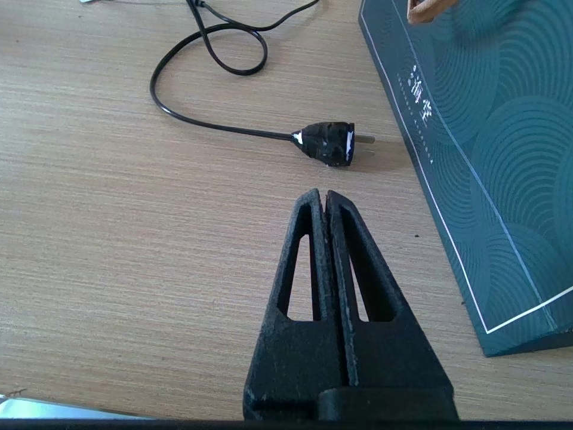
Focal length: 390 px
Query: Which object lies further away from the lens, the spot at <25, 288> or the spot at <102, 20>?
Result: The spot at <102, 20> is the more distant one.
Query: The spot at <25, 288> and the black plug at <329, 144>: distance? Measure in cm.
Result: Just about 21.2 centimeters.
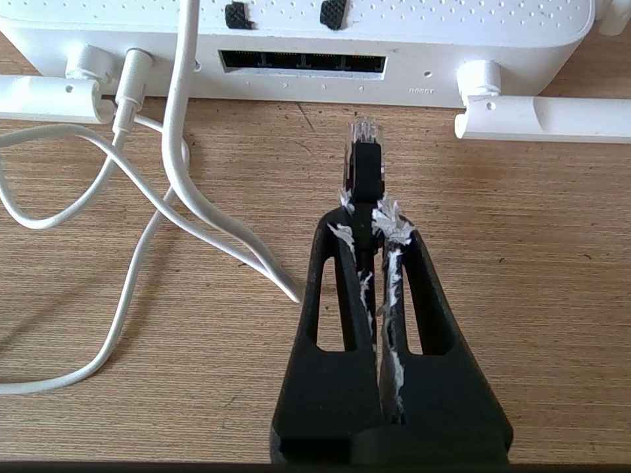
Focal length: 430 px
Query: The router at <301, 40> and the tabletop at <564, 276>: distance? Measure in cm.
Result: Just about 11.6 centimeters.
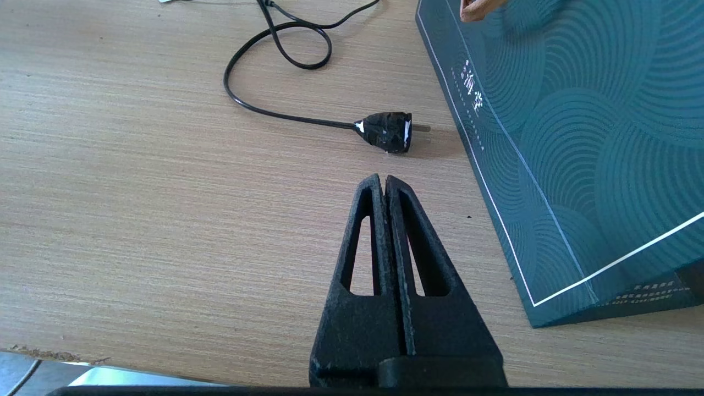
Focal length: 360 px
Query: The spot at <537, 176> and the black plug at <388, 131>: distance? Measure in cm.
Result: Just about 10.9 centimeters.
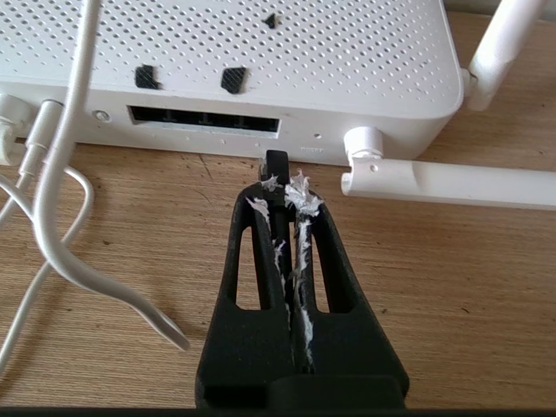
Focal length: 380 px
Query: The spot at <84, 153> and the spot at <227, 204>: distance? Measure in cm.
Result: Just about 6.4 centimeters.
